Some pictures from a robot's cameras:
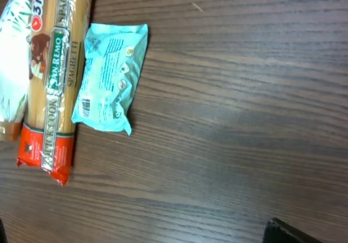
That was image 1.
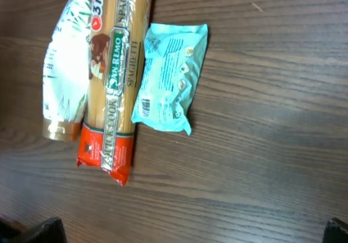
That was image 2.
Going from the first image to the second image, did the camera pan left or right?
left
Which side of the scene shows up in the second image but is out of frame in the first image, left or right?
left
